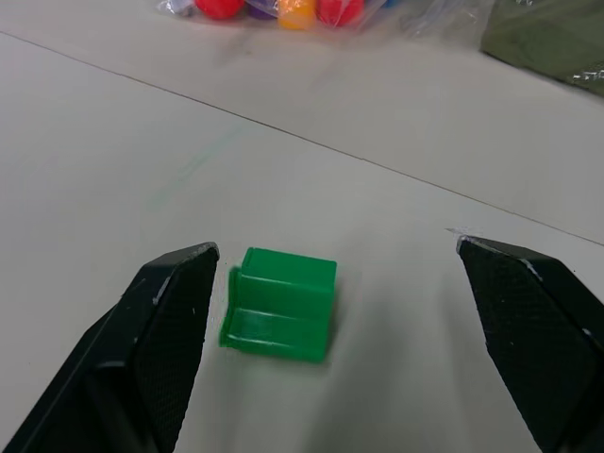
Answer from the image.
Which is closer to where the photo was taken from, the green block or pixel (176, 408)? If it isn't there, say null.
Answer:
pixel (176, 408)
